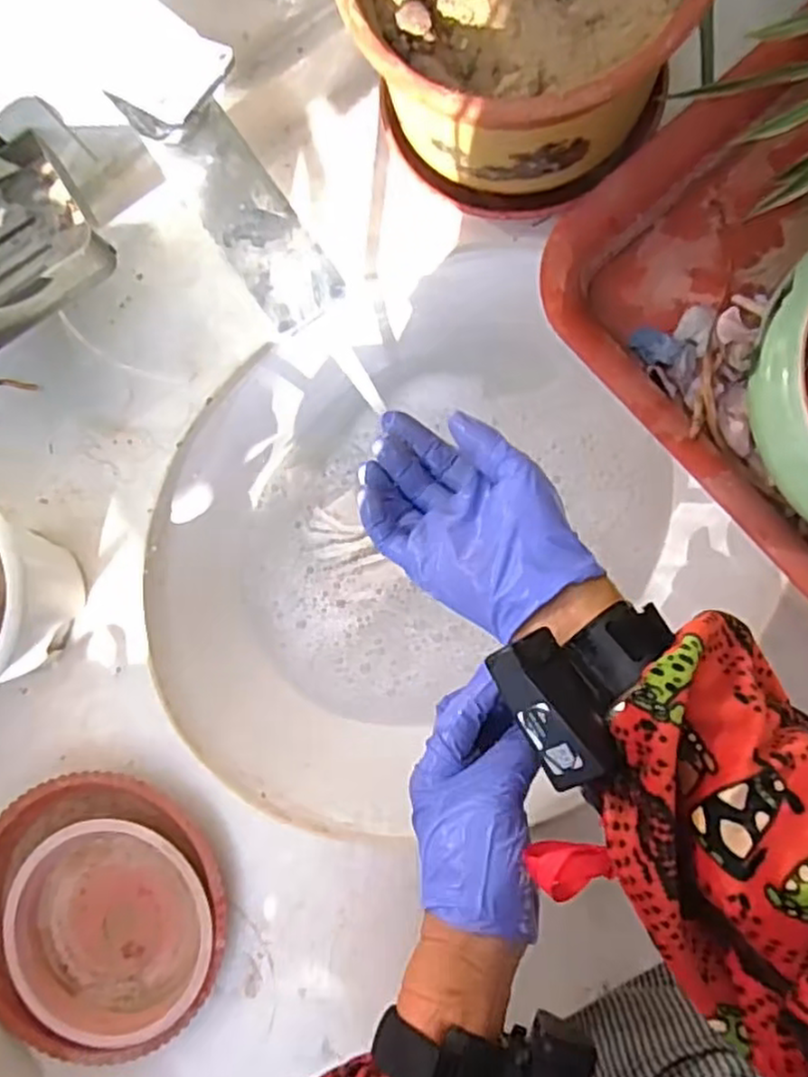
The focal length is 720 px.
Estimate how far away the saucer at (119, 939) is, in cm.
45.9
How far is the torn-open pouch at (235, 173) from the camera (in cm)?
37.2
